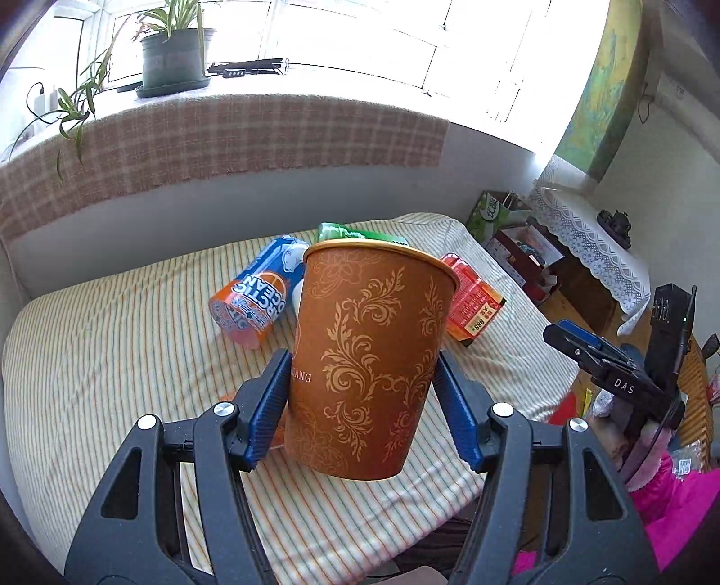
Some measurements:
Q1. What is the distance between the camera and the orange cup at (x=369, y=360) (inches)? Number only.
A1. 3.3

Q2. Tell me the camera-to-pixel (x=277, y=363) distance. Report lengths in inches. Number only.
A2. 3.9

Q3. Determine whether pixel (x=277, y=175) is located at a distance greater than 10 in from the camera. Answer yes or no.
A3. yes

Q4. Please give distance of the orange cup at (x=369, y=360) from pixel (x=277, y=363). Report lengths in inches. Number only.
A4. 1.5

